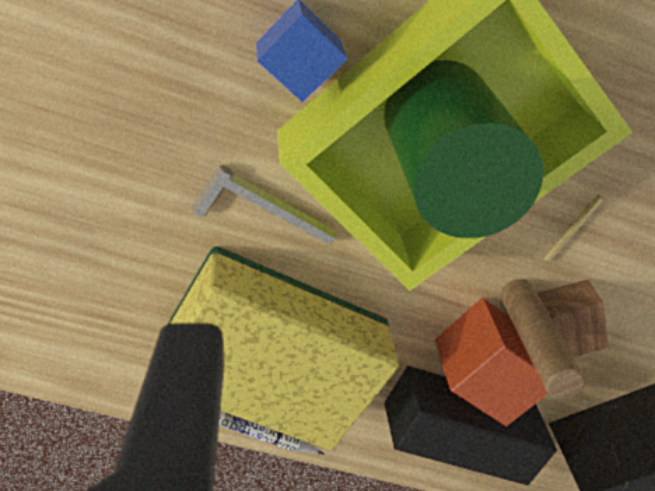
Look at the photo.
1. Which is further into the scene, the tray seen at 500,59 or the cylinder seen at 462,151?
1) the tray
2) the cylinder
1
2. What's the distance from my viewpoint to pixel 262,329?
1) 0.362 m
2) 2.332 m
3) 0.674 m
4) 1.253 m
1
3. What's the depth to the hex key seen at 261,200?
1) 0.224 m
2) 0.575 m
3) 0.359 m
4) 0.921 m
3
